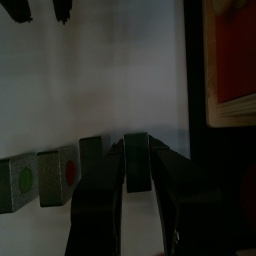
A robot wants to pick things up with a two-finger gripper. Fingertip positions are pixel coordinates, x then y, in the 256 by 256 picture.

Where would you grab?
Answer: [[41, 141], [88, 198]]

